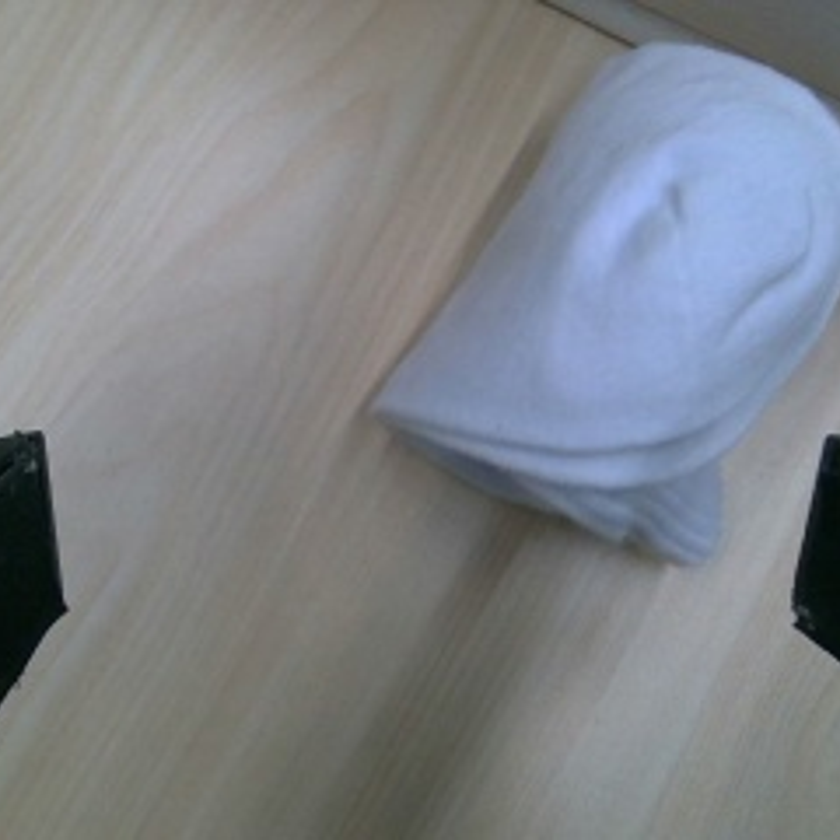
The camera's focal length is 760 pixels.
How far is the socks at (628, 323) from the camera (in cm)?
13.4
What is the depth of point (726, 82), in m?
0.133
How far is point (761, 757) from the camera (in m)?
0.157
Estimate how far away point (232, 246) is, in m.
0.184
